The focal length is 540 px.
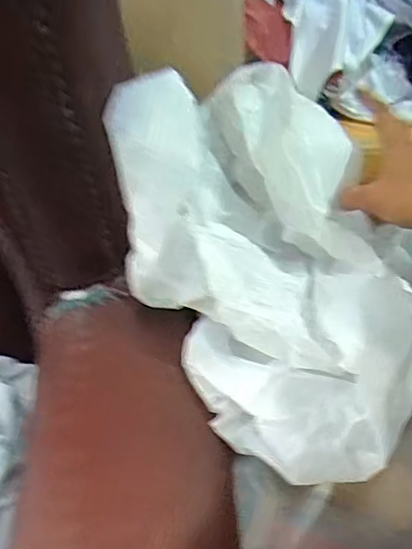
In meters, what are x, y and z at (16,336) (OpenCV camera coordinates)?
(-0.240, 0.091, 0.739)

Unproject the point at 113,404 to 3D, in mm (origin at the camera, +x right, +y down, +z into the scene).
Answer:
(-88, 132, 529)

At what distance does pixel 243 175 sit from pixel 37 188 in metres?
0.224

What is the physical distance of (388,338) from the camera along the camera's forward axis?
19.16 inches

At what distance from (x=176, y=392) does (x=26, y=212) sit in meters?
0.217

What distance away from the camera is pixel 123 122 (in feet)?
1.578

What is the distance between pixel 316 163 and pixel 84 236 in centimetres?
24.2

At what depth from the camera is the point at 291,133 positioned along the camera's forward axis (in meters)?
0.565

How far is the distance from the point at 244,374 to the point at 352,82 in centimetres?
43.2

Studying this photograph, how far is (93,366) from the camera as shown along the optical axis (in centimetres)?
56.0

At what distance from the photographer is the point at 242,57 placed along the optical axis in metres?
0.760

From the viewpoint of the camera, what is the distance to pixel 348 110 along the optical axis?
790mm

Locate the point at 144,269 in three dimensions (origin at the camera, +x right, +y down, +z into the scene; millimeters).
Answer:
(-54, 3, 534)

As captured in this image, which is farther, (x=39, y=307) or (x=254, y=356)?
(x=39, y=307)

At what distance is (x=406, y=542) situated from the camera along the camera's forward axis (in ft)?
1.899

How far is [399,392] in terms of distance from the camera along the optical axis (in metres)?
0.473

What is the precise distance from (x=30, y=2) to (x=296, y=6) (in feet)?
1.250

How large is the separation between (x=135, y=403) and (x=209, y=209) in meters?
0.206

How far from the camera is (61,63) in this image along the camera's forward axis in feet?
1.540
